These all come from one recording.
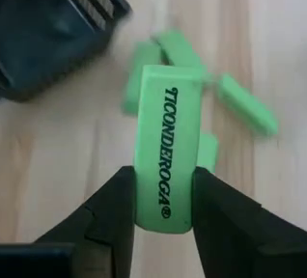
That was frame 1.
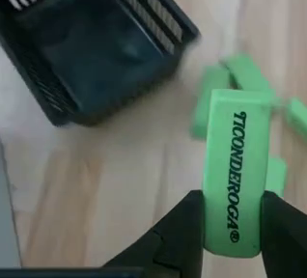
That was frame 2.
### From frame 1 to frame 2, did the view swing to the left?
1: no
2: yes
2

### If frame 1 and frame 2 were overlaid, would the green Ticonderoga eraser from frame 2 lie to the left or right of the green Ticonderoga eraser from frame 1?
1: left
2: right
2

